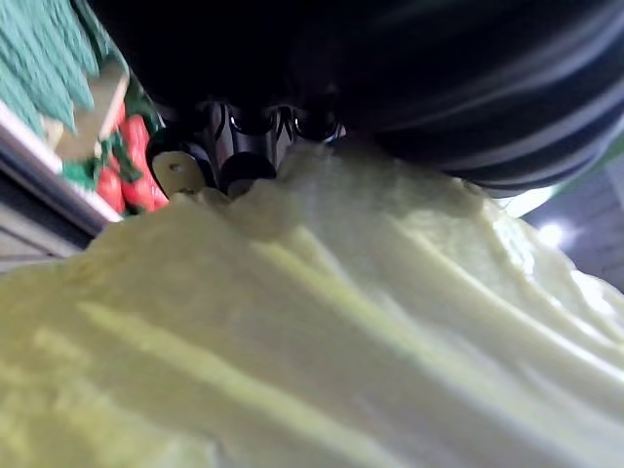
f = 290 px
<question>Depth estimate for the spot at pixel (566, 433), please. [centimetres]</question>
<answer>5.0 centimetres</answer>
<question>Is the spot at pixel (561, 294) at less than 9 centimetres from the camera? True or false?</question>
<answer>true</answer>
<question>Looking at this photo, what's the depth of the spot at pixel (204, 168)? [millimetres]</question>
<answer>101 millimetres</answer>
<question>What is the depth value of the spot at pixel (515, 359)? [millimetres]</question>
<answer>62 millimetres</answer>
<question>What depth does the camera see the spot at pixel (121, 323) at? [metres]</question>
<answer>0.060 metres</answer>
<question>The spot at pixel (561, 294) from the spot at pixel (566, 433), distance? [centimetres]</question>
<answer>3.0 centimetres</answer>
